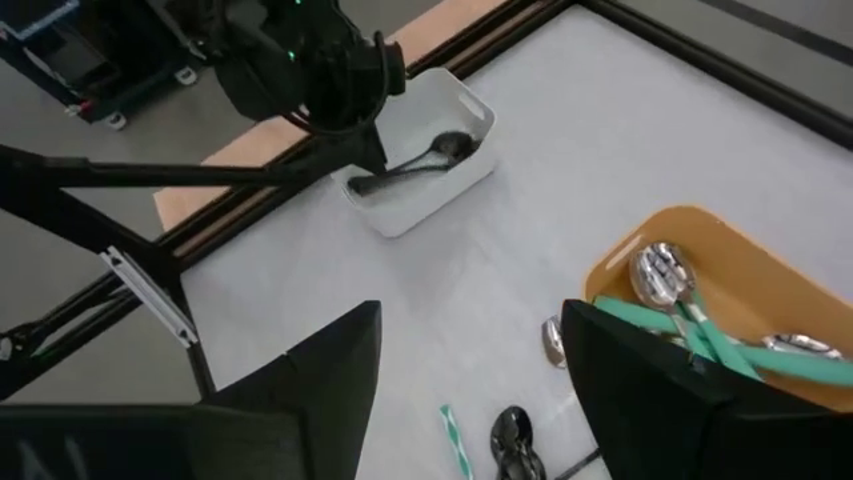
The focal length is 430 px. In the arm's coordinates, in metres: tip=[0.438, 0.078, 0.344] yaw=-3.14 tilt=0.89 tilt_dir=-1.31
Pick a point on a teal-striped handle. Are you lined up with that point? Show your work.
Teal-striped handle: pixel (451, 427)
Going straight down, the gripper lands at: (551, 427)
Offset right in the picture ≈ -0.094 m
Offset up in the picture ≈ 0.001 m
Picture right, in the arm's axes = (cos(yaw), sin(yaw)) = (cos(-3.14), sin(-3.14)) = (-1.000, -0.002)
Picture up, in the arm's axes = (-sin(yaw), cos(yaw)) = (0.002, -1.000)
Move = offset right × picture right + offset up × picture up = -0.094 × (-1.000, -0.002) + 0.001 × (0.002, -1.000) = (0.094, -0.001) m
Goal = tip + move = (0.438, 0.078) + (0.094, -0.001) = (0.532, 0.077) m
Distance to move = √(0.094² + (-0.001)²) = 0.094 m
Lined up (within 0.02 m)? 0.094 ≥ 0.02, so no
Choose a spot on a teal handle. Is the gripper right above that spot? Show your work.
Teal handle: pixel (819, 368)
Going straight down, the gripper lands at: (551, 427)
Offset right in the picture ≈ 0.208 m
Offset up in the picture ≈ 0.035 m
Picture right, in the arm's axes = (cos(yaw), sin(yaw)) = (cos(-3.14), sin(-3.14)) = (-1.000, -0.002)
Picture up, in the arm's axes = (-sin(yaw), cos(yaw)) = (0.002, -1.000)
Move = offset right × picture right + offset up × picture up = 0.208 × (-1.000, -0.002) + 0.035 × (0.002, -1.000) = (-0.208, -0.035) m
Goal = tip + move = (0.438, 0.078) + (-0.208, -0.035) = (0.230, 0.043) m
Distance to move = √((-0.208)² + (-0.035)²) = 0.211 m
Lined up (within 0.02 m)? 0.211 ≥ 0.02, so no
